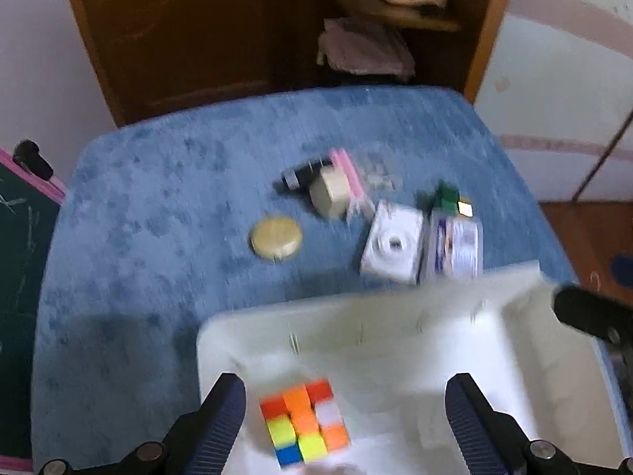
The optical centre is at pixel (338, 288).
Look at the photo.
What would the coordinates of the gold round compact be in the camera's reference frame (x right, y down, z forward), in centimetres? (-6.7, -5.0, 35.3)
